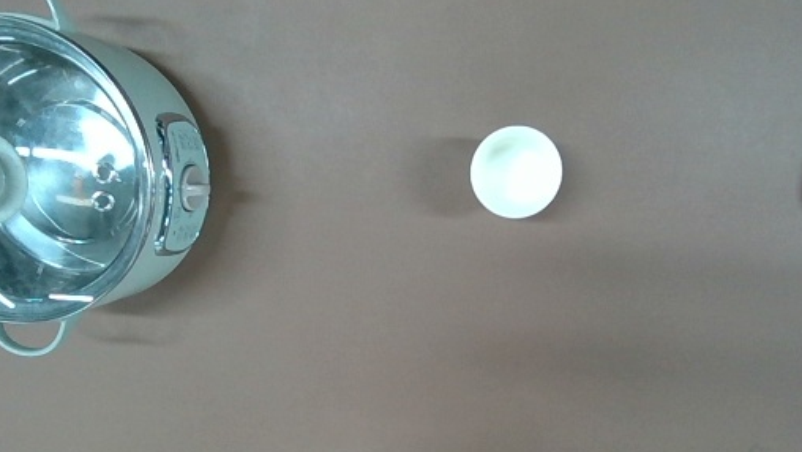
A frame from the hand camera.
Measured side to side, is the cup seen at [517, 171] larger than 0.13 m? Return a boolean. false
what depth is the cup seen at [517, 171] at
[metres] ~0.529 m
